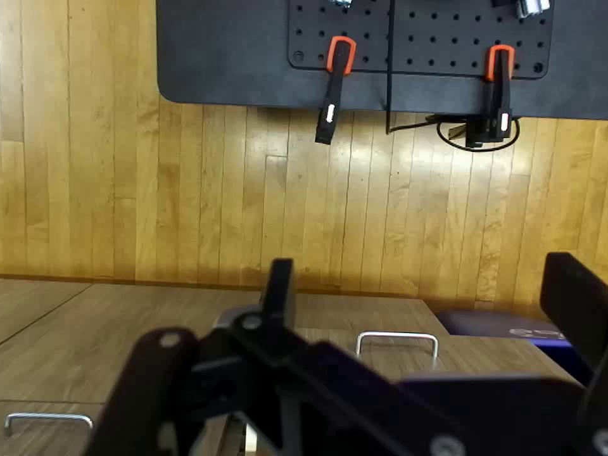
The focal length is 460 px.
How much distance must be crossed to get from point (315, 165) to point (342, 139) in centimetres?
10.5

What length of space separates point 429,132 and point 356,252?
0.397m

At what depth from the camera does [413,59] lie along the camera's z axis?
523 millimetres

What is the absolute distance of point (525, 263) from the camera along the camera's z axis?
133.2 centimetres

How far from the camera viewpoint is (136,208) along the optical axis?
1.304 m

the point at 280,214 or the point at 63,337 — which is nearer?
the point at 63,337

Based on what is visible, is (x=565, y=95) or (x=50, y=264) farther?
(x=50, y=264)

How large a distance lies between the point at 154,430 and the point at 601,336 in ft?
0.370

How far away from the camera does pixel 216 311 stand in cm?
108.9

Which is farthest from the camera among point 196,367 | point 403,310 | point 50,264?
point 50,264

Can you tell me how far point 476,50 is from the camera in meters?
0.521

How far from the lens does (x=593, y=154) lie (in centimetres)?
128.4

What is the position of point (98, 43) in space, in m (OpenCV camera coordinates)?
(-0.534, -0.482, 1.235)

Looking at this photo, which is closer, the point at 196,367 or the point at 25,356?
the point at 196,367

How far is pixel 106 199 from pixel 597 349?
1335mm

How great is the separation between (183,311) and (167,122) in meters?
0.520

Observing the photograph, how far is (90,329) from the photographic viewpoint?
3.126ft

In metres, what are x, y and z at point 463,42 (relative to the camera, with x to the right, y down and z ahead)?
(0.183, -0.213, 0.520)

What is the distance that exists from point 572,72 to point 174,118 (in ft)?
3.271

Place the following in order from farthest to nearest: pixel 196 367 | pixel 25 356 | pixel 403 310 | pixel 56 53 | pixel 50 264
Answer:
pixel 50 264
pixel 56 53
pixel 403 310
pixel 25 356
pixel 196 367

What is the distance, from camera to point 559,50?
1.738 ft

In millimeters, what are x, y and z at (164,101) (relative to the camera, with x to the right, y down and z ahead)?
(-372, -339, 1259)

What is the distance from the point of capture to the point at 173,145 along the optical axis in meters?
1.277
